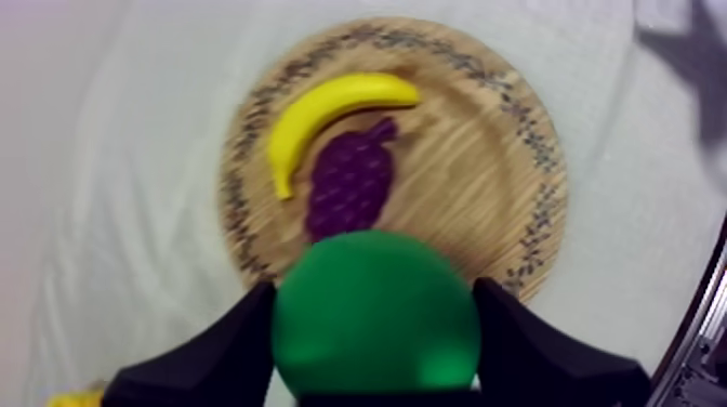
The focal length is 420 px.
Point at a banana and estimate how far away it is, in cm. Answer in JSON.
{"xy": [365, 89], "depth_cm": 34.9}
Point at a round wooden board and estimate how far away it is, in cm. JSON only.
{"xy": [475, 202], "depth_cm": 36.4}
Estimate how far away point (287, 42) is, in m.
0.399
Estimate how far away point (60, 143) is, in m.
0.435
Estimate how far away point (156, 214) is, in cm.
43.3
